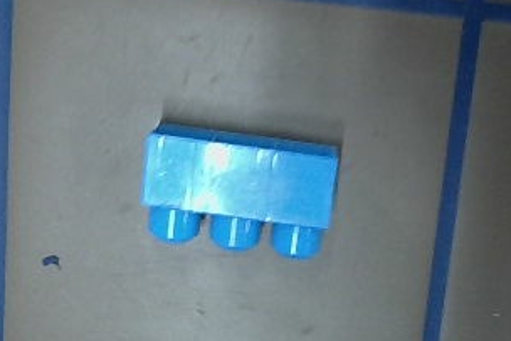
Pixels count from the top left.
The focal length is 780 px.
What's the blue block's width? In inches, please.
2.4
how far away is the blue block from the camera in this shot
In inches, please.
15.3
Sanity check: how long is the blue block really? In inches, please.
3.7
